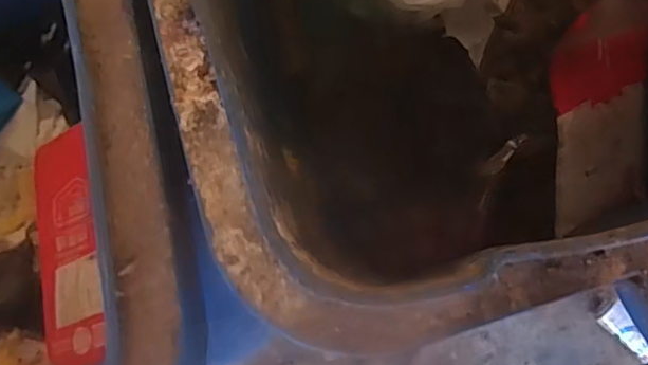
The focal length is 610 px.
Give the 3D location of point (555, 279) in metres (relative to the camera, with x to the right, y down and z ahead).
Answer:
(0.126, 0.053, 0.323)

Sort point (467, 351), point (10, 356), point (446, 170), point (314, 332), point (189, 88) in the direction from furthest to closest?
point (467, 351), point (446, 170), point (10, 356), point (189, 88), point (314, 332)

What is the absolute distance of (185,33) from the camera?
376 millimetres

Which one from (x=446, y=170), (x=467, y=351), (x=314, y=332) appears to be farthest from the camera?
(x=467, y=351)

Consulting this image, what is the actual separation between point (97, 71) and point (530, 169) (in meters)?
0.54

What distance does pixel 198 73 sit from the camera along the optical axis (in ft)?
1.21

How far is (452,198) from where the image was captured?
81.4cm

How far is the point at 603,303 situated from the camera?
1.18m

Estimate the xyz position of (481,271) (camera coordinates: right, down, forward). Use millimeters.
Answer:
(86, 48, 327)

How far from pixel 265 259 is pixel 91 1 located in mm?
191

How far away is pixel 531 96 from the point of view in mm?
718

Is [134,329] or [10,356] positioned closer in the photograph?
[134,329]

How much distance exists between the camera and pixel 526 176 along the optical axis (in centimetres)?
74.9

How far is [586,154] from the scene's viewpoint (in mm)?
740

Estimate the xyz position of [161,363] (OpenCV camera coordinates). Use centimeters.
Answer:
(-8.0, 9.0, 33.6)

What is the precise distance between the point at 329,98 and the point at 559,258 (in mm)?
524

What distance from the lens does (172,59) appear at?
1.227 ft

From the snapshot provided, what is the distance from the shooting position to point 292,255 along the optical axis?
33.8 centimetres

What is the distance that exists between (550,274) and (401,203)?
529 mm

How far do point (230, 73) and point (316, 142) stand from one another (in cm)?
46.9

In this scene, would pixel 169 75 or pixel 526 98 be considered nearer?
pixel 169 75

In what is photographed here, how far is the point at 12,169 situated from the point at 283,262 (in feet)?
1.78

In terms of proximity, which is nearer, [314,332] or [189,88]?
[314,332]
